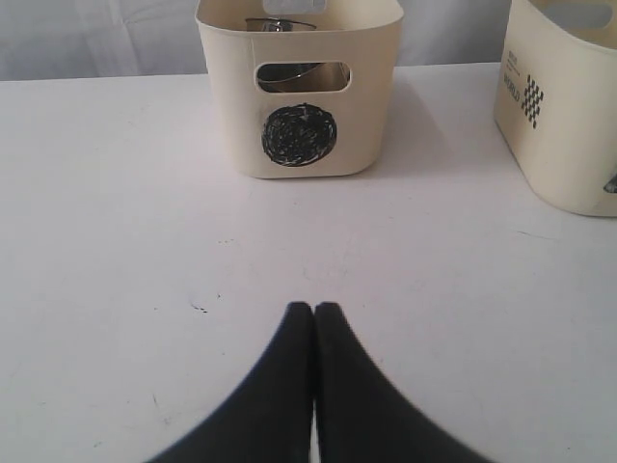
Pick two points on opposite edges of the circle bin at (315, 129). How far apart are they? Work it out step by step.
Actual size ≈ 15.5 cm
Edge pixels: (212, 89), (390, 89)
Size in pixels = 390 − 212 = 178 px
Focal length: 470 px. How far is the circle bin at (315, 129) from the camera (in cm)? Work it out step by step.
Distance from the camera = focal length × actual size / size in pixels = 470 × 15.5 / 178 = 40.9 cm
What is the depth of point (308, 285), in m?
0.345
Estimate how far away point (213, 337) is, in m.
0.309
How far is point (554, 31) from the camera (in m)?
0.364
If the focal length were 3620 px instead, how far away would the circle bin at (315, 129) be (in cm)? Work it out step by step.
Distance from the camera = focal length × actual size / size in pixels = 3620 × 15.5 / 178 = 315.2 cm
